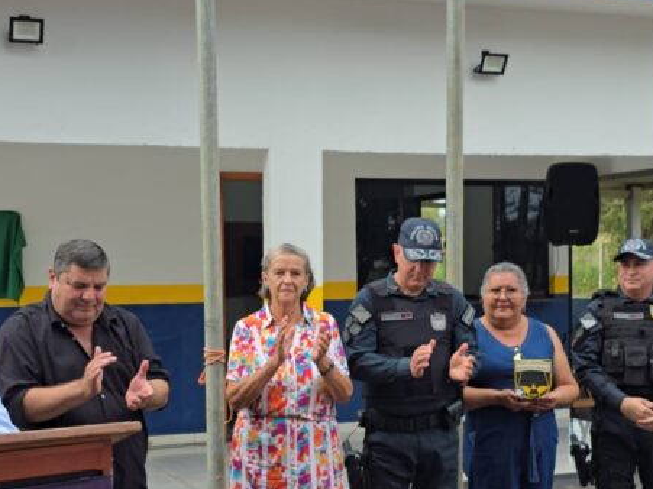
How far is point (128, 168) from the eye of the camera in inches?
356

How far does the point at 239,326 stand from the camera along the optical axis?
13.8ft

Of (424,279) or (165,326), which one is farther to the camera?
(165,326)

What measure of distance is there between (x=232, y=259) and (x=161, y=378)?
5.64 metres

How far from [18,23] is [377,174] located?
14.5ft

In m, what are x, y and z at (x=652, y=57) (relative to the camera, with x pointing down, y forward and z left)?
(-1.46, 8.43, -2.53)

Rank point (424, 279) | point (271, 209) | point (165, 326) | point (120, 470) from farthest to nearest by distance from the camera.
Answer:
point (165, 326)
point (271, 209)
point (424, 279)
point (120, 470)

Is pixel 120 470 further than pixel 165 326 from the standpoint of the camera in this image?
No

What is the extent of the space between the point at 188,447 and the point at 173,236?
1.86 metres

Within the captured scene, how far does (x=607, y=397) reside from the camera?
485cm

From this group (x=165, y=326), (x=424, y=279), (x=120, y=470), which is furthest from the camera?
(x=165, y=326)

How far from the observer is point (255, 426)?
4119mm

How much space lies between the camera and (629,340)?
16.1 feet

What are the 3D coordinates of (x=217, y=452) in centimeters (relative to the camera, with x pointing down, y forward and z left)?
(90, 452, 47)

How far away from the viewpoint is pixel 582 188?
7913 millimetres

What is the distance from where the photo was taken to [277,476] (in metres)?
4.10

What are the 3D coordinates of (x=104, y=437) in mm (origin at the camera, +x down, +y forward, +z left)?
(483, 2580, 554)

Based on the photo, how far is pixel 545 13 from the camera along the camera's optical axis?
7.99 metres

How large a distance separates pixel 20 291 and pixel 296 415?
5.08 m

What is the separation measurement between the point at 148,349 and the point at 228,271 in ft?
18.2

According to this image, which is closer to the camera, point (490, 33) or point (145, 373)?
point (145, 373)

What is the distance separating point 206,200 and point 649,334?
211 cm

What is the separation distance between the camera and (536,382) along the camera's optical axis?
4.62 metres
